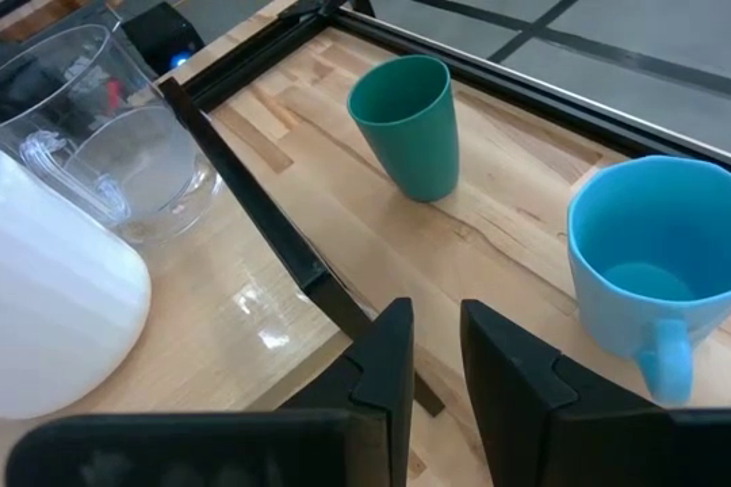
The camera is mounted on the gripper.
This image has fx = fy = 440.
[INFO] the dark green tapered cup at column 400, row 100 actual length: 4.4 in
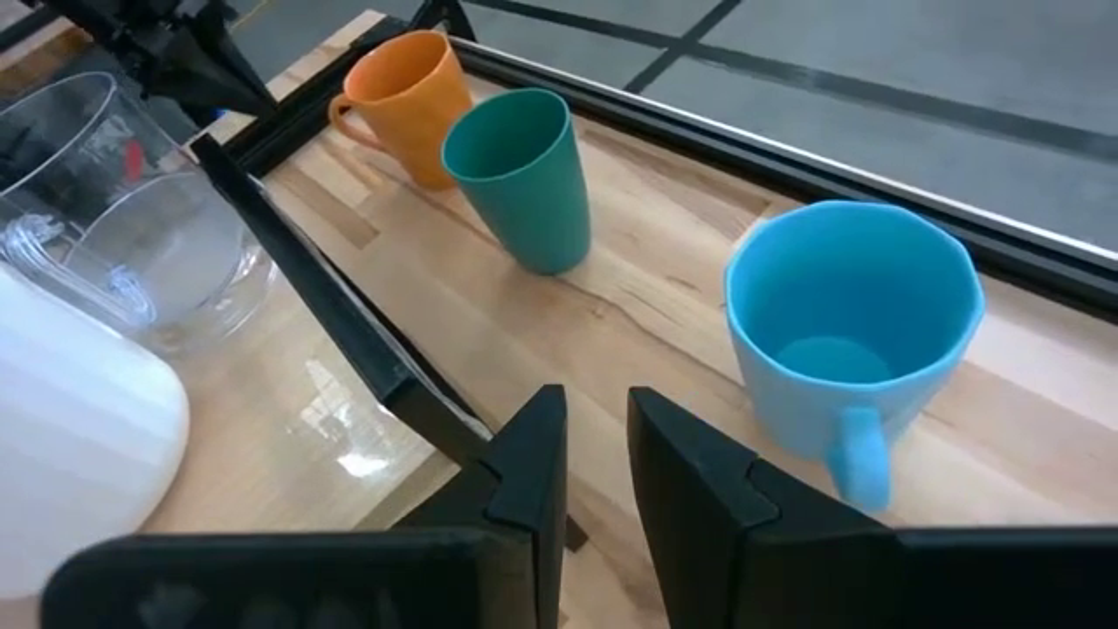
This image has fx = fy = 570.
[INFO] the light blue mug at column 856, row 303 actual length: 4.6 in
